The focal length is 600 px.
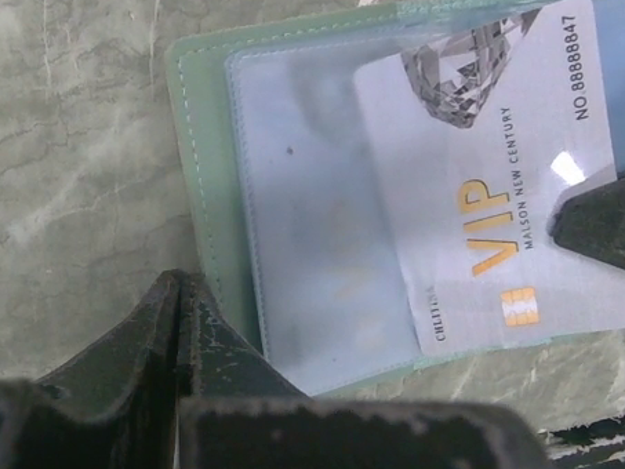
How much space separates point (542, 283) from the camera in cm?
16.7

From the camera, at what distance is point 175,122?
13.6 centimetres

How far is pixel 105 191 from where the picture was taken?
135 millimetres

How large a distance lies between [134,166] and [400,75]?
68 mm

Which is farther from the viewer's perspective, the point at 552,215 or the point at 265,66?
the point at 552,215

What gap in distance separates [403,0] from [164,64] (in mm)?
60

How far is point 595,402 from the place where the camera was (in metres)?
0.221

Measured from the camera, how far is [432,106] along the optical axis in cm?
15.2

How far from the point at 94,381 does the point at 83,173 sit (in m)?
0.068

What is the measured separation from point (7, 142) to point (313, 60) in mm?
73

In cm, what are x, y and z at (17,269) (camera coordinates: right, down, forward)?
(-7.0, 0.9, 13.2)

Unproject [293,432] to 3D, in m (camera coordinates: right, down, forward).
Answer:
(-0.001, 0.011, 0.033)

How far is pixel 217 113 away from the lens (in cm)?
13.9

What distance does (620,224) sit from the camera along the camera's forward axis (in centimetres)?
15.2

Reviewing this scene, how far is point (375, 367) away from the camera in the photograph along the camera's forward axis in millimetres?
174

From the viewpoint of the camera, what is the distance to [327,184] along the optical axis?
0.496 feet

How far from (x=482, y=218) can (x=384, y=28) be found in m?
0.054

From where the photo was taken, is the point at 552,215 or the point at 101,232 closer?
the point at 101,232

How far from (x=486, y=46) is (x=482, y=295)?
2.50 inches

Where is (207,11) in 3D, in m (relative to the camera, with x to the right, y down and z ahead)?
(-0.024, -0.050, 0.131)
